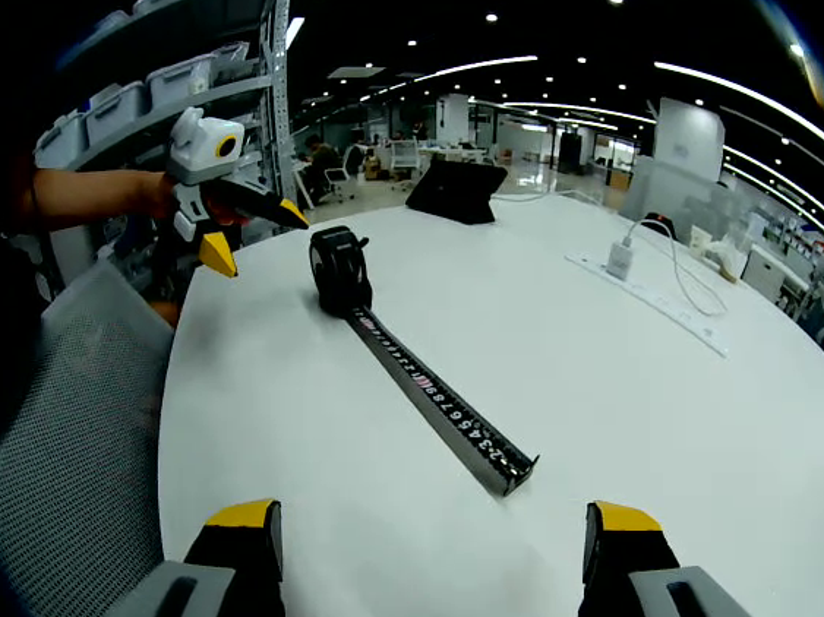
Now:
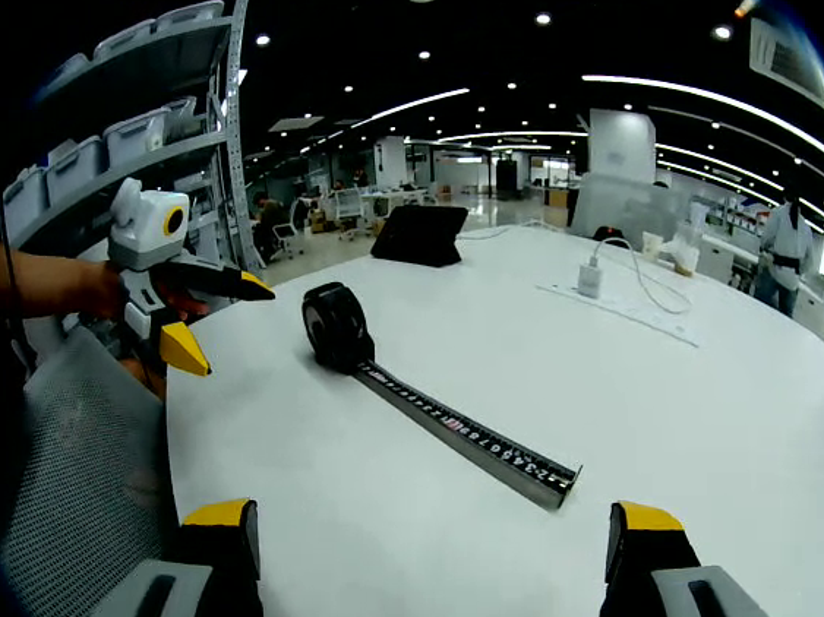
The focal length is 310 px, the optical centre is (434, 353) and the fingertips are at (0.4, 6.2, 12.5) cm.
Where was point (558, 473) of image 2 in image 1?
[512, 458]
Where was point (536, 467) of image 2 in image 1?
[491, 444]
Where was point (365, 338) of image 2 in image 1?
[364, 284]
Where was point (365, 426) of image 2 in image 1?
[346, 372]
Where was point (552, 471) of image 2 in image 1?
[507, 453]
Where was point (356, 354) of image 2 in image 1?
[352, 299]
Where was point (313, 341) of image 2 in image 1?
[316, 281]
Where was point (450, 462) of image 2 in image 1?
[412, 423]
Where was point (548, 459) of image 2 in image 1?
[506, 439]
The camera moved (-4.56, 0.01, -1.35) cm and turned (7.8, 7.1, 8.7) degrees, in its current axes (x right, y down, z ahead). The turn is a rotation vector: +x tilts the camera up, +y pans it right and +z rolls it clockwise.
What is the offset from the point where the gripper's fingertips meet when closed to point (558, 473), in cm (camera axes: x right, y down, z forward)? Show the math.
Match in image 1: (512, 458)
Lens distortion: too large to triangulate
Estimated depth ≈ 18.4 cm
Right of the camera ≈ 8.3 cm
Down from the camera ≈ 8.0 cm
Offset = (right, down, depth) - fingertips = (8.3, 8.0, 18.4) - (0.4, 6.2, 12.5) = (7.9, 1.8, 5.9) cm
Between the fingers? no
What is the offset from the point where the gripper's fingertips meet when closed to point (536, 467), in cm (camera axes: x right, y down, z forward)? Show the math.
Match in image 1: (491, 444)
Lens distortion: too large to triangulate
Estimated depth ≈ 19.2 cm
Right of the camera ≈ 6.9 cm
Down from the camera ≈ 7.7 cm
Offset = (right, down, depth) - fingertips = (6.9, 7.7, 19.2) - (0.4, 6.2, 12.5) = (6.5, 1.5, 6.7) cm
Between the fingers? no
